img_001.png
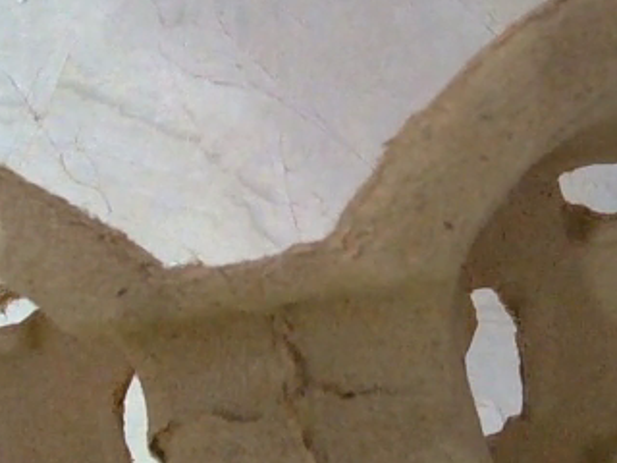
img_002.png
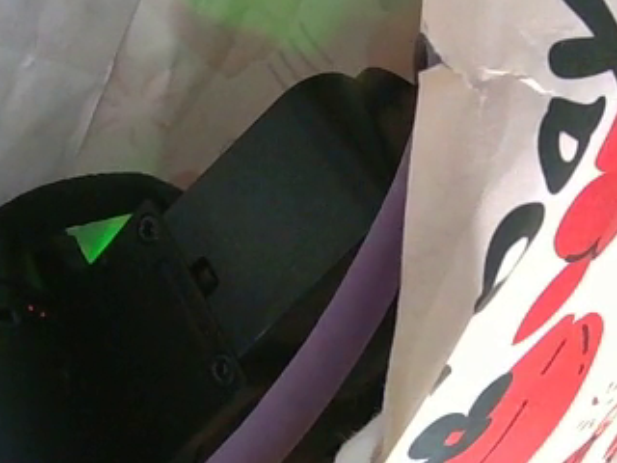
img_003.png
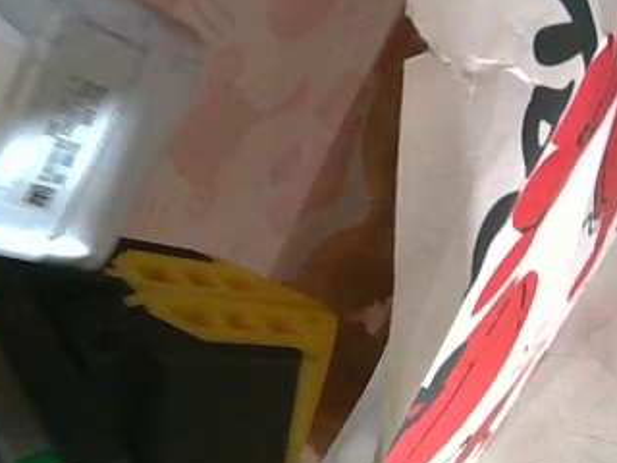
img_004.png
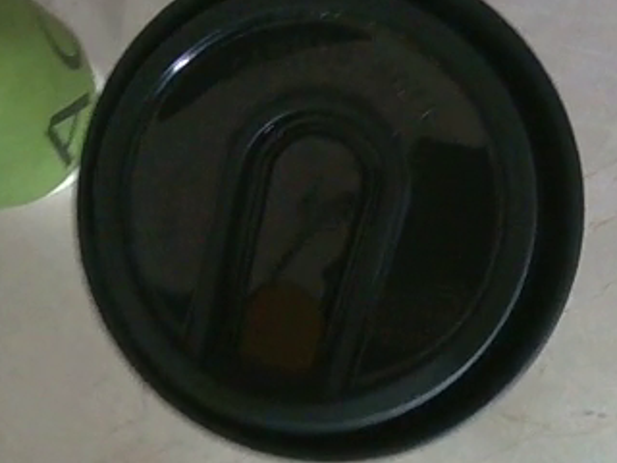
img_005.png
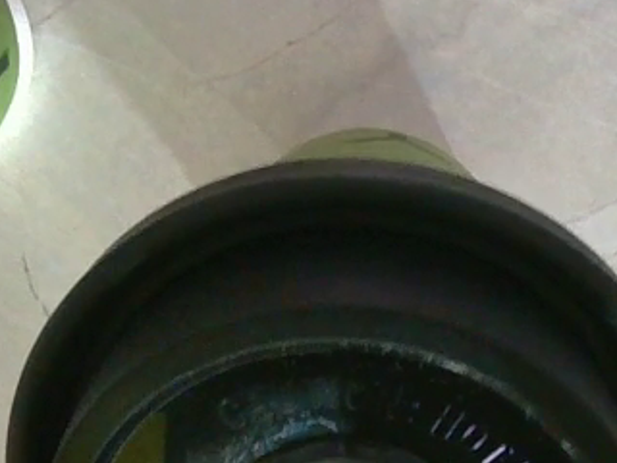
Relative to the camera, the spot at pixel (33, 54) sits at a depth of one hundred ninety-four millimetres.
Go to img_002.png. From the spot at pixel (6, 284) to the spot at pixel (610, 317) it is one hundred twenty-three millimetres.
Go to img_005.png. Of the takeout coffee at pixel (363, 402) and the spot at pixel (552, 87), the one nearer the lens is the takeout coffee at pixel (363, 402).
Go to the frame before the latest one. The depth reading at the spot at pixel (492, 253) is one hundred eighteen millimetres.
